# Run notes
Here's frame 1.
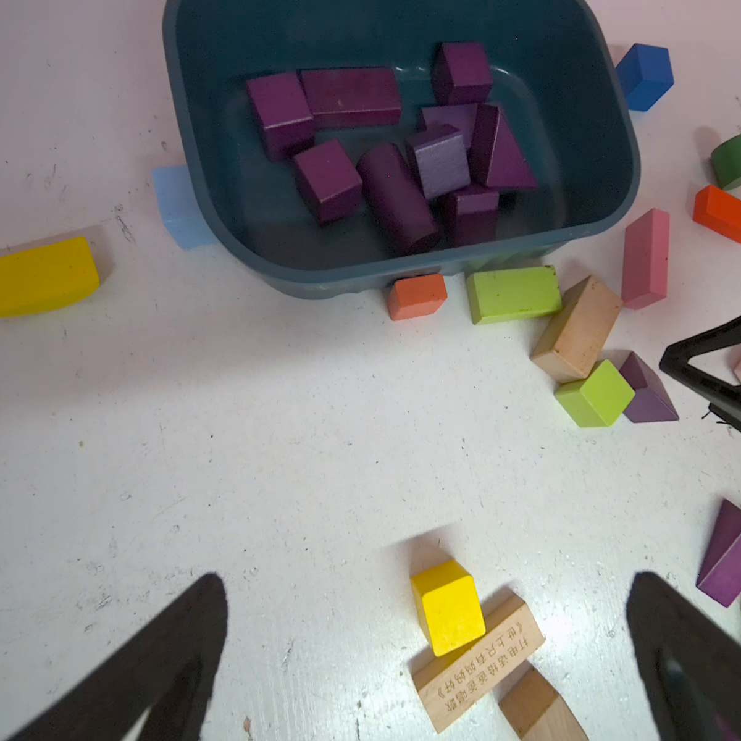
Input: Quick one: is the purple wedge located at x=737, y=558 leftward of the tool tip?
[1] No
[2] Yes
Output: 1
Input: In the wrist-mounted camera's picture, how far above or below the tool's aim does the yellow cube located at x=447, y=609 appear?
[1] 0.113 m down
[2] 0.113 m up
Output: 1
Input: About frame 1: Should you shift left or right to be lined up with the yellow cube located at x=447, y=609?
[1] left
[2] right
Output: 2
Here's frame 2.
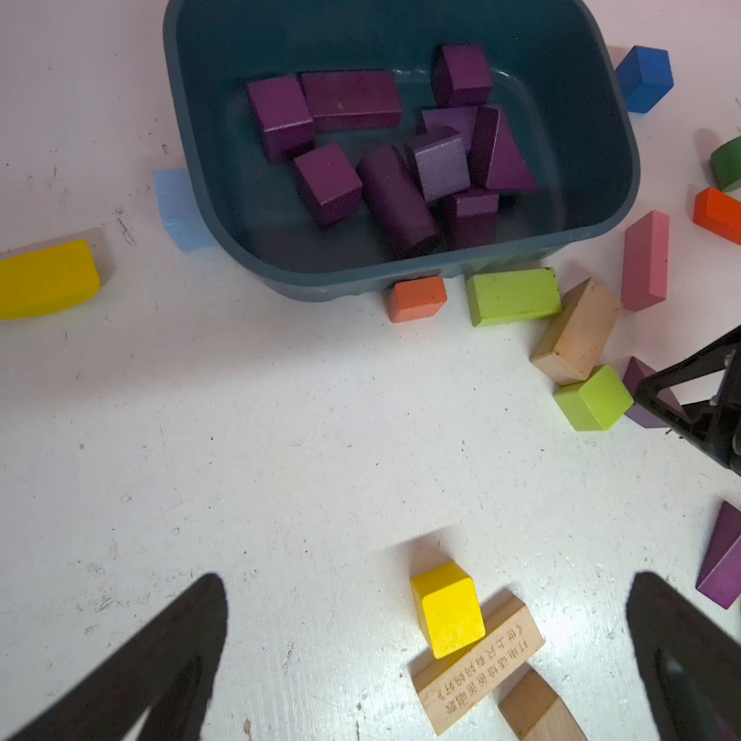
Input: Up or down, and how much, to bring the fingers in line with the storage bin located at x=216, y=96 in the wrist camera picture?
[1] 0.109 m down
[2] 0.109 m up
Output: 2
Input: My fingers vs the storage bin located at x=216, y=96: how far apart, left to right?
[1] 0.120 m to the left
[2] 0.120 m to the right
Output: 1
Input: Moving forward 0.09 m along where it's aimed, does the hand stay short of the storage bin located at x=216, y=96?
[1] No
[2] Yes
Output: 2
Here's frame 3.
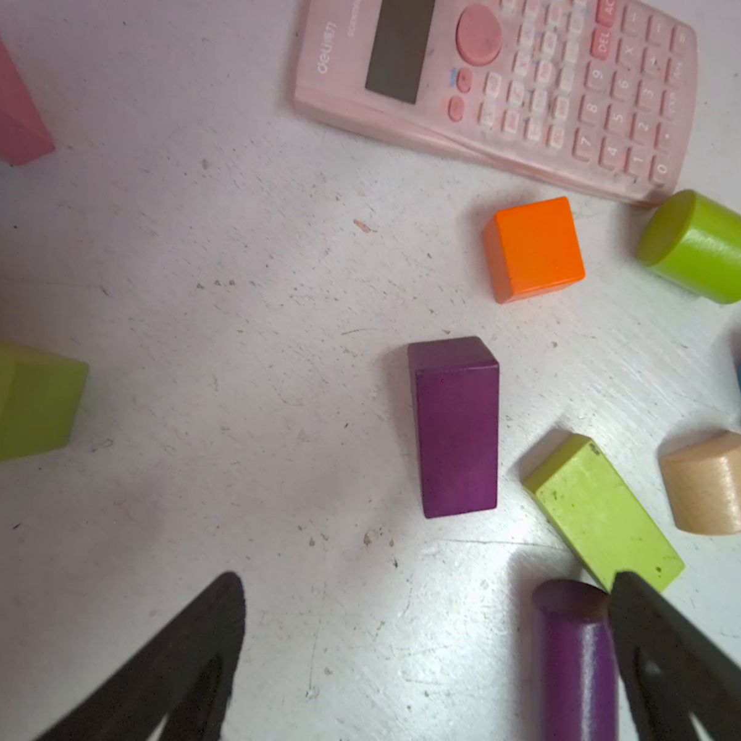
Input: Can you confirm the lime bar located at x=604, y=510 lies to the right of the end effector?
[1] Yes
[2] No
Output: 1
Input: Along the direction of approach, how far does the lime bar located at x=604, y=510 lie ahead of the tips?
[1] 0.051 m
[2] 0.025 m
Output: 1
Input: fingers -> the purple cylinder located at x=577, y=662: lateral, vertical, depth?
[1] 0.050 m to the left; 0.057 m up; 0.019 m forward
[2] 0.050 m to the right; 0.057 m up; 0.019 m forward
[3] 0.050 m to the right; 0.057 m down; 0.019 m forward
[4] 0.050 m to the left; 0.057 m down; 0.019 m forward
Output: 3
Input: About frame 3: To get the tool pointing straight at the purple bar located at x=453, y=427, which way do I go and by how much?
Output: 0.010 m to the right; 0.004 m up
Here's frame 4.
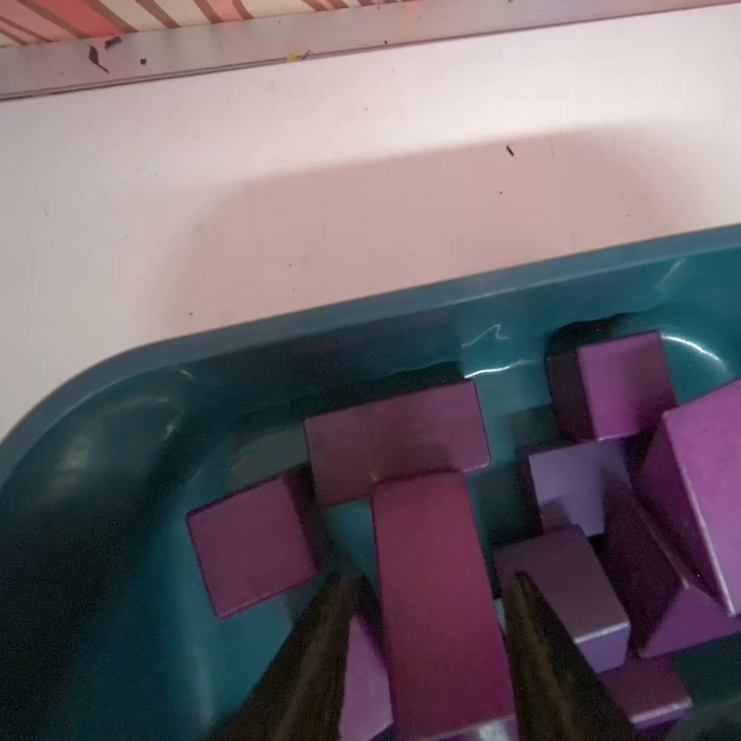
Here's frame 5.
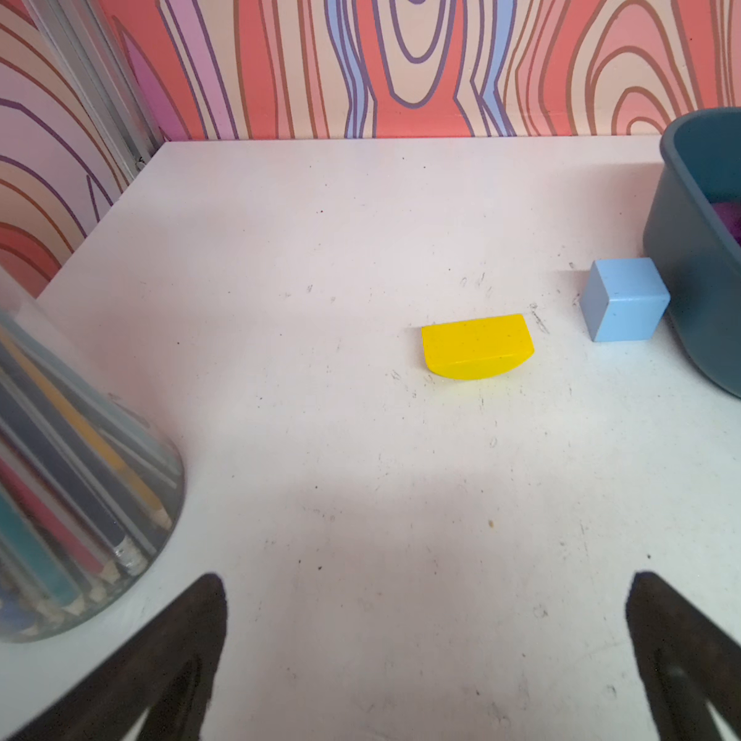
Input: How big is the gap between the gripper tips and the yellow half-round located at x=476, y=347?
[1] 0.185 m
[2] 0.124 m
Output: 2
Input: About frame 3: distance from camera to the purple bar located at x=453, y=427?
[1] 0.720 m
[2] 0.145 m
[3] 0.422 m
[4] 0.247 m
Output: 2
